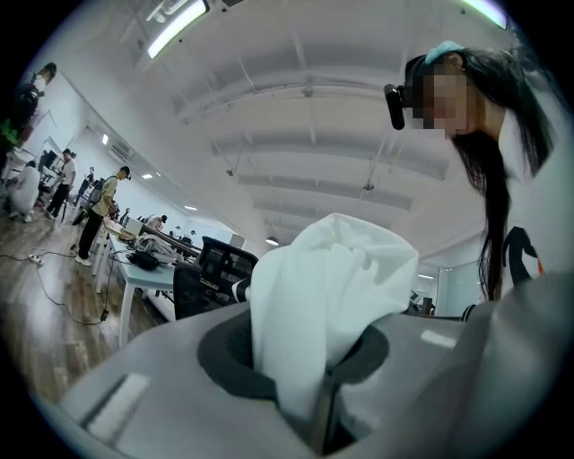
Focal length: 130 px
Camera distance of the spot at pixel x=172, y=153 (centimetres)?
approximately 229.6 cm
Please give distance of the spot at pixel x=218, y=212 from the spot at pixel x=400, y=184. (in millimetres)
approximately 5344 mm
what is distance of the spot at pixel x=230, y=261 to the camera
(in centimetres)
approximately 50.2 cm
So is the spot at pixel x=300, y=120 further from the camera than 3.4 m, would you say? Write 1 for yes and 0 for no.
0
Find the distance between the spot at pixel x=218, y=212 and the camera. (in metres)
approximately 4.315 m
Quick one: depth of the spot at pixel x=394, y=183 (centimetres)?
approximately 263.2 cm
